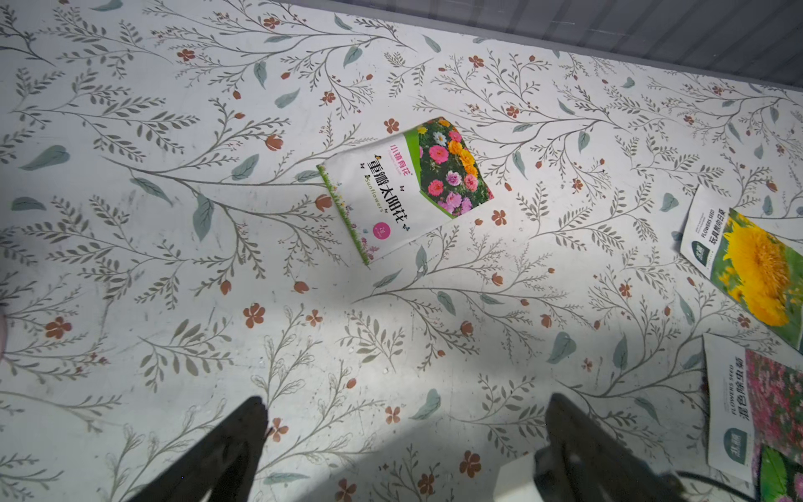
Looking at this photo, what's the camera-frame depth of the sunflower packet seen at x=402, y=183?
about 10.9 in

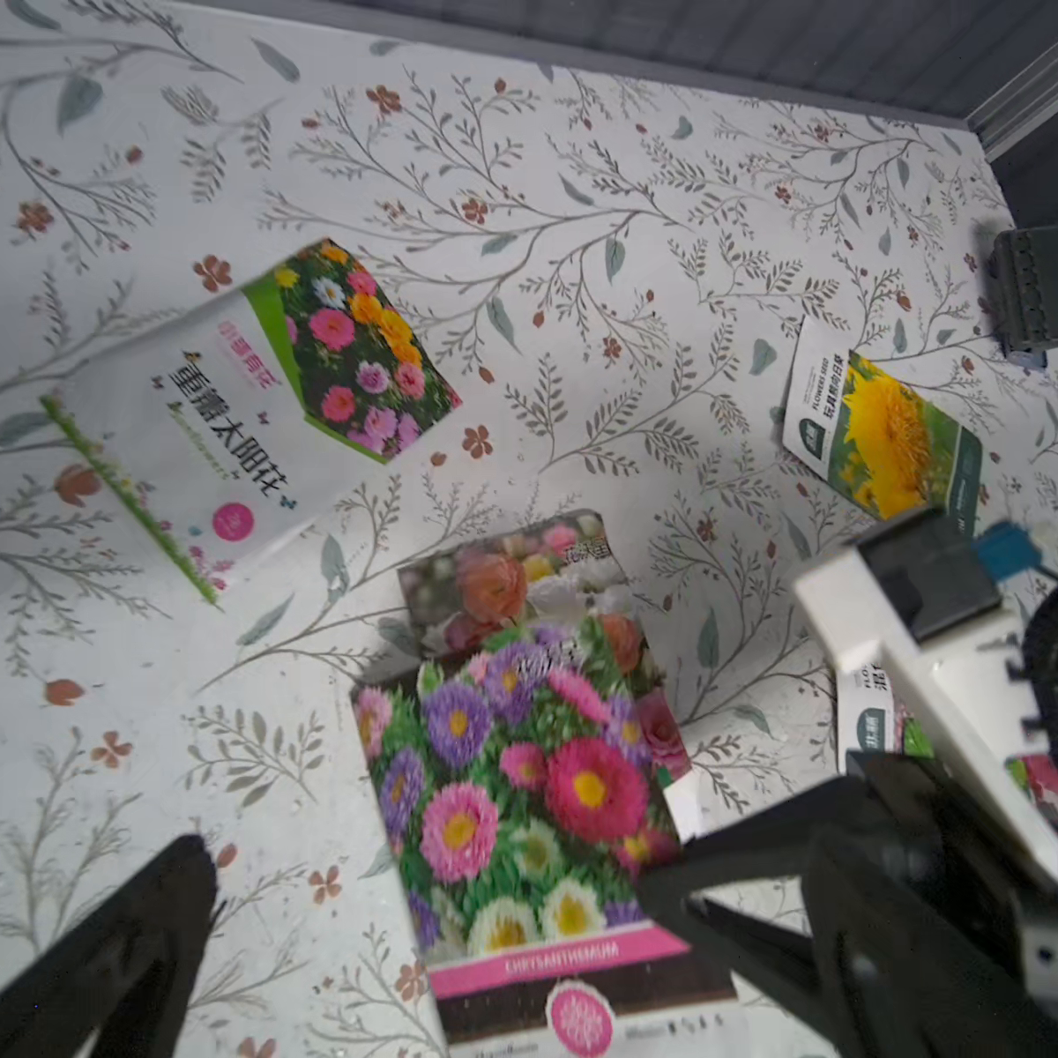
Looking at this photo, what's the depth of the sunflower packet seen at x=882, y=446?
about 16.3 in

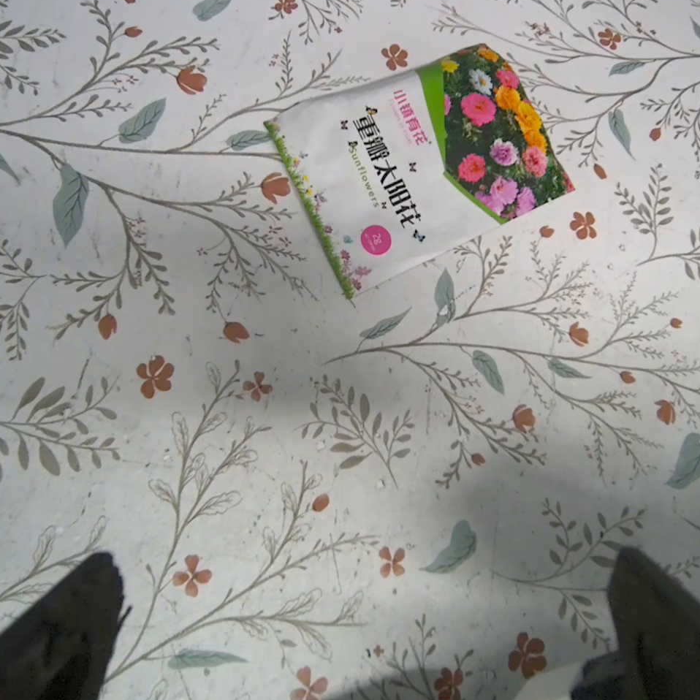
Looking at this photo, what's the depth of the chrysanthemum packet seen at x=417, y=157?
about 10.7 in

